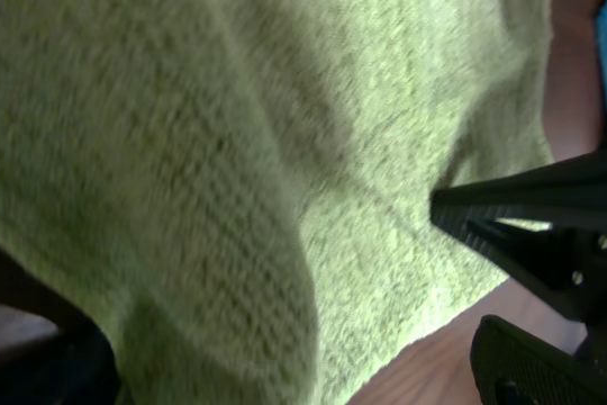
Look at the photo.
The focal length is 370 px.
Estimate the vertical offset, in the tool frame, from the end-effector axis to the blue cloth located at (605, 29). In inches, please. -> up 3 inches
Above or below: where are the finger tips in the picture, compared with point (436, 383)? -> above
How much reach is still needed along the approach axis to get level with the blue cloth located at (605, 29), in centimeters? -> 24 centimeters
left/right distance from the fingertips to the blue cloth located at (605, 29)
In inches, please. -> right 9 inches
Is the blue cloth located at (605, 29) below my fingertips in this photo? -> no
